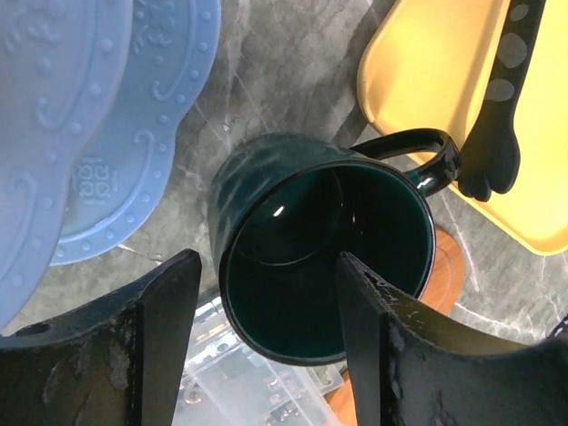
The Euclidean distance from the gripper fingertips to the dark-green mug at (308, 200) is 8cm.
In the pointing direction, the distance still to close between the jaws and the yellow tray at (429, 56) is 13cm.
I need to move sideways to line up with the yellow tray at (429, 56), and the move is 9cm to the right.
